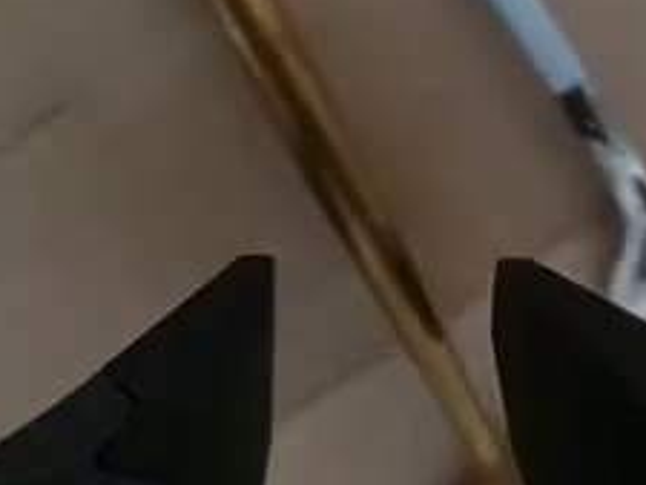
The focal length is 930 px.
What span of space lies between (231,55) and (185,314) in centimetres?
3.6

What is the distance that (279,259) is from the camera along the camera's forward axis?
122 millimetres

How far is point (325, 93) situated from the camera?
0.11 meters

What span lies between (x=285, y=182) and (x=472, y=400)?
4.2 cm

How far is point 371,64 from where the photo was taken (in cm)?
11.3

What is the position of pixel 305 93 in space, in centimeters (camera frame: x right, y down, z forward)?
(-0.2, -1.8, 11.0)

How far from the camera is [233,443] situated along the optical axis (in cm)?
8.1

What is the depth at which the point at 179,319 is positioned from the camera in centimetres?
8.7

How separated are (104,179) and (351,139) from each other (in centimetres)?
3.1

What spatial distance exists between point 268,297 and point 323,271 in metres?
0.03

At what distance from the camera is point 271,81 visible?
0.358ft

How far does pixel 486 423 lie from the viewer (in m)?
0.14

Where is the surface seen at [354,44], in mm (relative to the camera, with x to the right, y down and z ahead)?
(4, -24, 112)

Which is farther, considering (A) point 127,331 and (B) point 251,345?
(A) point 127,331

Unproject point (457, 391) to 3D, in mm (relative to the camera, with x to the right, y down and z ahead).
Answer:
(19, 20, 131)

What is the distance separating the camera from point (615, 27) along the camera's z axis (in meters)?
0.12

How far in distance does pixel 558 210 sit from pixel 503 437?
0.04 metres

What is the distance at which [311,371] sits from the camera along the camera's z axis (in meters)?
0.13

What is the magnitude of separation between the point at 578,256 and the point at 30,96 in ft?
0.25
